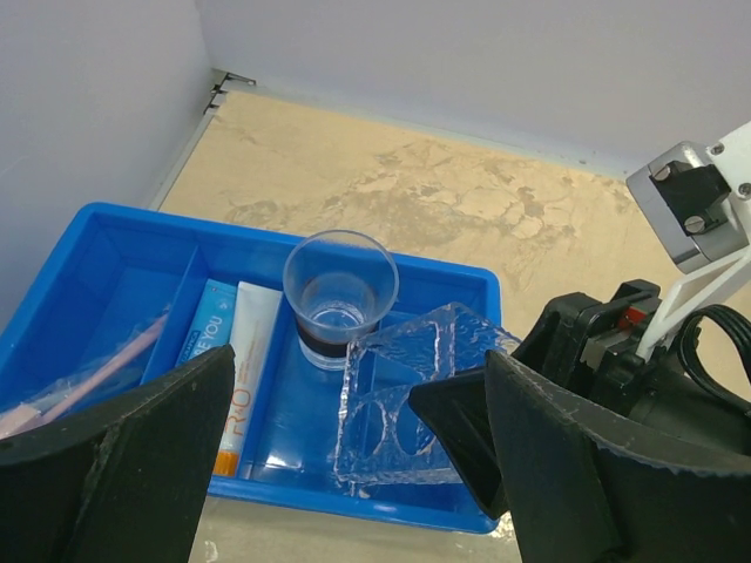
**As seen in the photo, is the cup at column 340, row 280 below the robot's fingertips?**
No.

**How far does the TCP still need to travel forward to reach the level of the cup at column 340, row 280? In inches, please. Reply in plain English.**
Moving straight along its axis, the tool tip reaches the level of the cup at column 340, row 280 after 7.0in.

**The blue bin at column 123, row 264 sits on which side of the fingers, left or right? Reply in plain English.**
The lateral correction needed for the blue bin at column 123, row 264 is to the left.

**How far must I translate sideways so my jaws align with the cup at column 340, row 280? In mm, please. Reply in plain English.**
The TCP must translate sideways to align with the cup at column 340, row 280, by 26mm to the left.

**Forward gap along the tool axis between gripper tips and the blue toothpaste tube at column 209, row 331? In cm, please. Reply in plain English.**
Only counting the approach direction, the blue toothpaste tube at column 209, row 331 is forward of the fingertip plane by 14.8cm.

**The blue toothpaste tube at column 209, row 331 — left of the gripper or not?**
Yes

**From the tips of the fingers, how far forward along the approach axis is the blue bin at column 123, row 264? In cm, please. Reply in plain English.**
Projected onto the approach axis, the distance from the fingertips to the blue bin at column 123, row 264 comes to 21.7cm.

